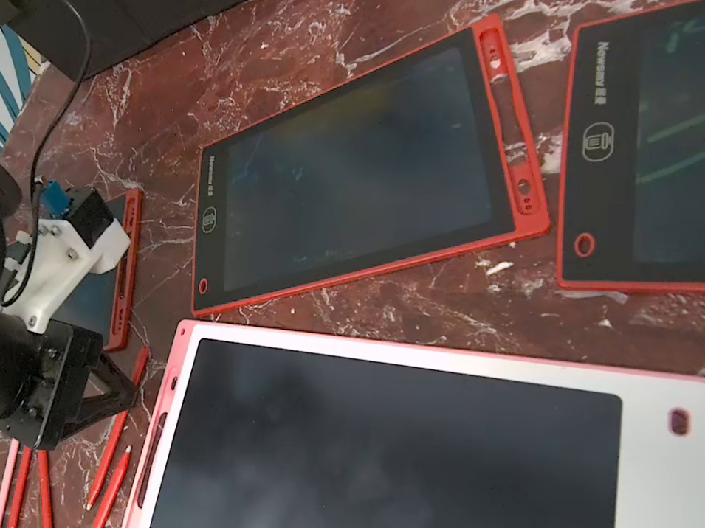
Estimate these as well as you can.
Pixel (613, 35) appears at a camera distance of 0.317 m.
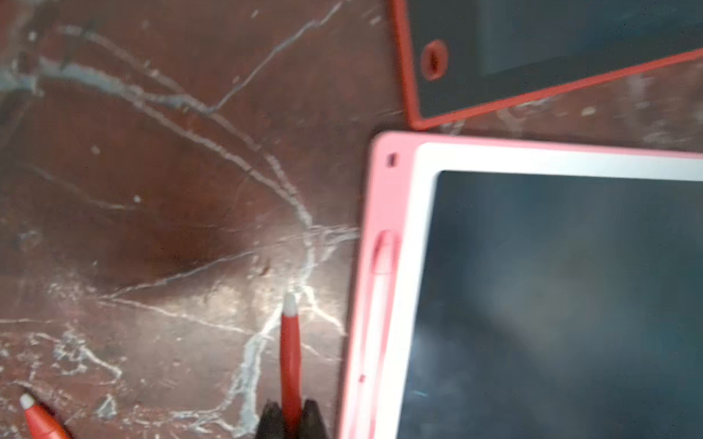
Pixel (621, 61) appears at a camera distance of 0.162 m.
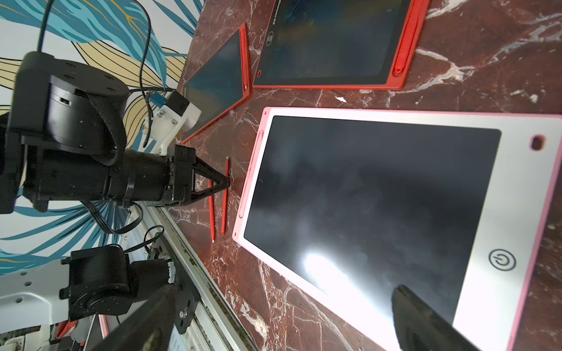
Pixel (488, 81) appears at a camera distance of 0.166 m.
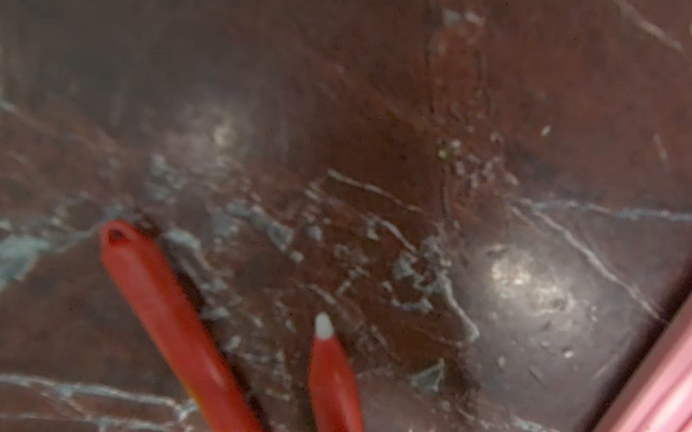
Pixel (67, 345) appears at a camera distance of 0.093 m.
